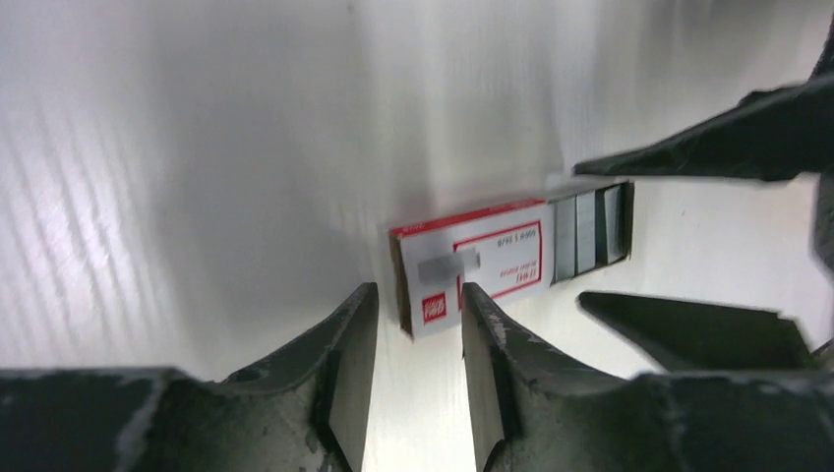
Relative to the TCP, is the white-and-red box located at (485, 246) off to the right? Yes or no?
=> Yes
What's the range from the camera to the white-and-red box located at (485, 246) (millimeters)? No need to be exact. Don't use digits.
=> One hundred sixty millimetres
